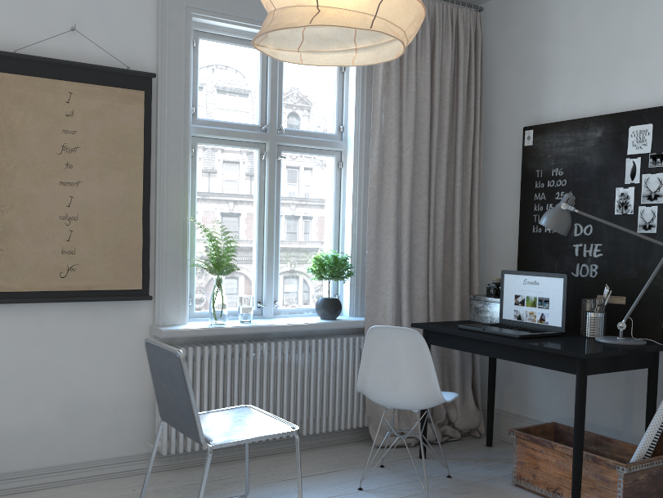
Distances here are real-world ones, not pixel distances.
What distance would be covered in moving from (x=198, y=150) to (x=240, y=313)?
0.92m

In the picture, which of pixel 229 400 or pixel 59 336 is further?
pixel 229 400

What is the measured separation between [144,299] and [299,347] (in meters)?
0.91

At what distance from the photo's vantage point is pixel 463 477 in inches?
147

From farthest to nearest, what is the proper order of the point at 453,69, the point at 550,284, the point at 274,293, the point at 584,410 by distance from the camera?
1. the point at 453,69
2. the point at 274,293
3. the point at 550,284
4. the point at 584,410

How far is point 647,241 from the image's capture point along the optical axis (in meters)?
3.66

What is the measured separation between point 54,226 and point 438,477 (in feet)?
7.50

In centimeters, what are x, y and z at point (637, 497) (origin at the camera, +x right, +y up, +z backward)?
(134, -109, -318)

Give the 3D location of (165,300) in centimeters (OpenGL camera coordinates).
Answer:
(-86, -27, -371)

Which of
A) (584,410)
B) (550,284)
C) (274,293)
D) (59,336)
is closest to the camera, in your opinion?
(584,410)

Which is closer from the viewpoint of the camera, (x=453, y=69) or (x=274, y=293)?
(x=274, y=293)

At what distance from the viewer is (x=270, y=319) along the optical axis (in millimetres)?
4118

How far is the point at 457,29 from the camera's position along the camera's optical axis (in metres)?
4.51

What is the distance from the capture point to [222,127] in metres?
3.97

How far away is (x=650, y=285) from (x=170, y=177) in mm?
2473

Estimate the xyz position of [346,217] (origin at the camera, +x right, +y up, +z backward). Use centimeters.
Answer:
(9, 19, -441)

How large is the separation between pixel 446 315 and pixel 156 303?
1806 millimetres

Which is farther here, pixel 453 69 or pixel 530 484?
pixel 453 69

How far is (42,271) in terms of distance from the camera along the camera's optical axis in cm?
337

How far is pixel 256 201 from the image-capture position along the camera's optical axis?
13.5 ft

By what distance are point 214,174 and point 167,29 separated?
79cm

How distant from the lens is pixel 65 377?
3462 millimetres

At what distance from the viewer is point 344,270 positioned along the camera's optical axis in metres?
4.13
